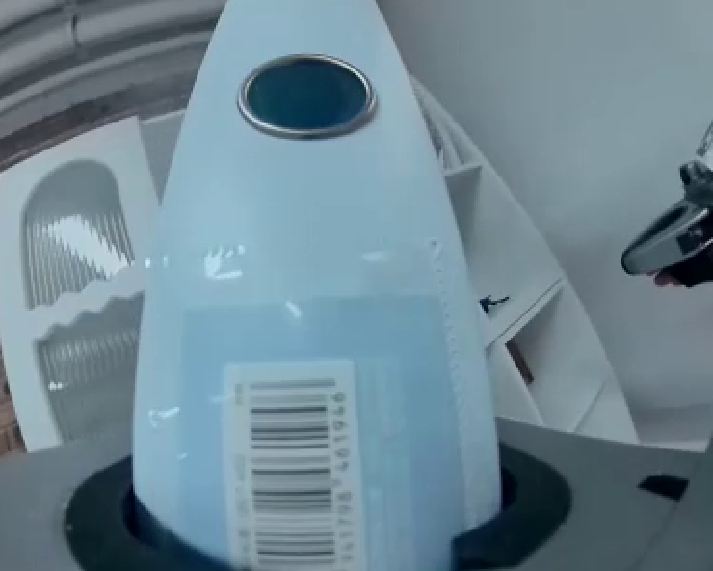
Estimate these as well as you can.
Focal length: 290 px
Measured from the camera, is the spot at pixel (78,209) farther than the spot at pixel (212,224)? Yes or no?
Yes.
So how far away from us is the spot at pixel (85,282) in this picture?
Approx. 30.0 centimeters.
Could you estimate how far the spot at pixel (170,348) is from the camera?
Approx. 6.8 centimeters.
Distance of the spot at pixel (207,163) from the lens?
Approx. 8.8 centimeters.
